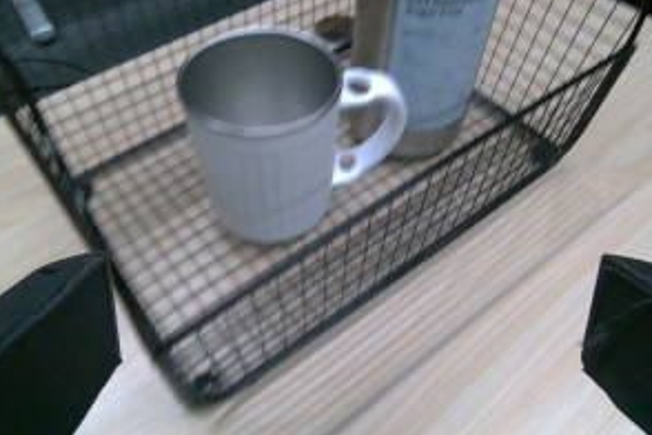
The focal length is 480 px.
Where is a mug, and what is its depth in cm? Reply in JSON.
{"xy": [262, 134], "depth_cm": 23.8}
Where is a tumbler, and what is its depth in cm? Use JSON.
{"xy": [433, 54], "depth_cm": 28.5}
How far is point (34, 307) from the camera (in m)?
0.068
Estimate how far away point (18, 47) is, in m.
1.473
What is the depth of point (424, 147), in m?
0.345
